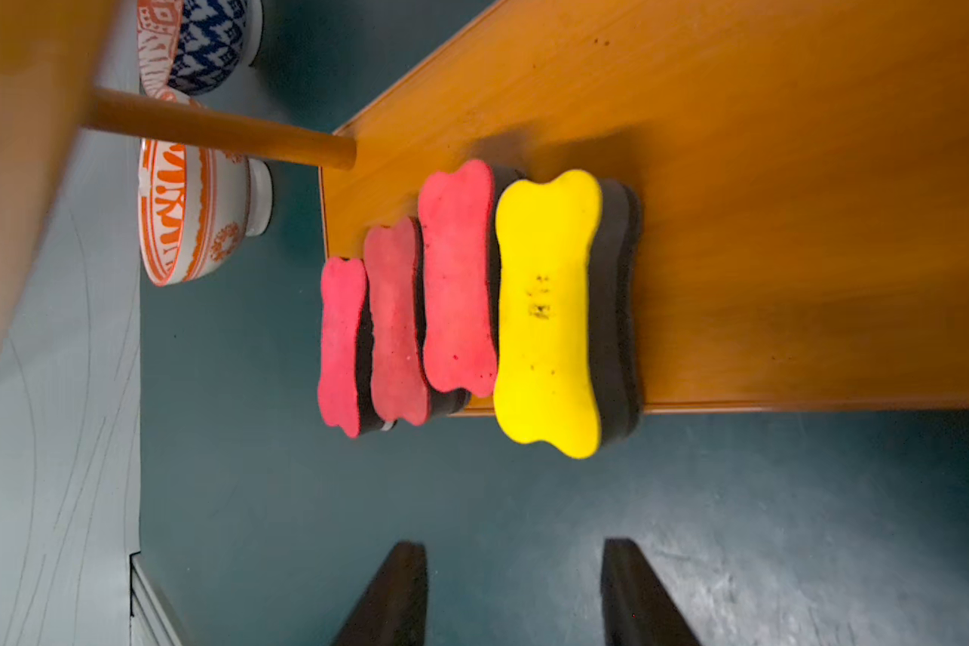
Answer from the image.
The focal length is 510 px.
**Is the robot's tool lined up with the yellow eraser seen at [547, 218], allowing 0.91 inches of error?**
No.

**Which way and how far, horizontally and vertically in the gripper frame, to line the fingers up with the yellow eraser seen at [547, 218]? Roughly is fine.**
You'd move 0.01 meters to the right and 0.04 meters up.

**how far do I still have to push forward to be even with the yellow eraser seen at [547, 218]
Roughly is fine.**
0.07 meters from the fingertips.

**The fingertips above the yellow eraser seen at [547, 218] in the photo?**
No.

